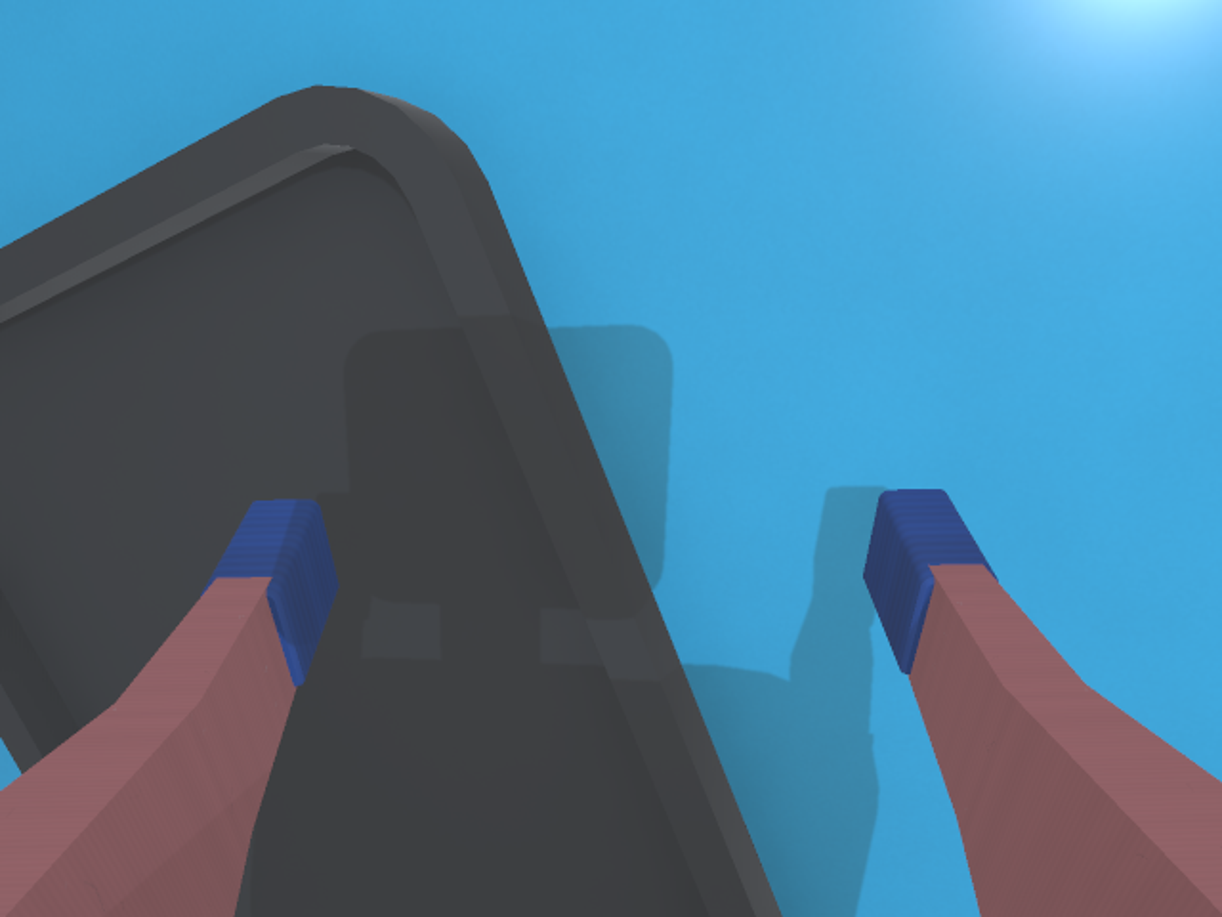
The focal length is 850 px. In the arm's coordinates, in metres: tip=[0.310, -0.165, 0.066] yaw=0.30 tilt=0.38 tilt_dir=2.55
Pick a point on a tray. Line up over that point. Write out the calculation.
Tray: pixel (382, 415)
Where the gripper would land: (639, 481)
Error right in the image ≈ -0.039 m
Error up in the image ≈ 0.010 m
Image right, in the arm's axes = (cos(yaw), sin(yaw)) = (cos(0.30), sin(0.30)) = (0.955, 0.296)
Image up, in the arm's axes = (-sin(yaw), cos(yaw)) = (-0.296, 0.955)
Move = error right × image right + error up × image up = -0.039 × (0.955, 0.296) + 0.010 × (-0.296, 0.955) = (-0.040, -0.002) m
New position = tip + move = (0.310, -0.165) + (-0.040, -0.002) = (0.270, -0.167) m
Distance to move = √((-0.040)² + (-0.002)²) = 0.040 m
Lined up to begin with (within 0.02 m)? 0.040 ≥ 0.02, so no
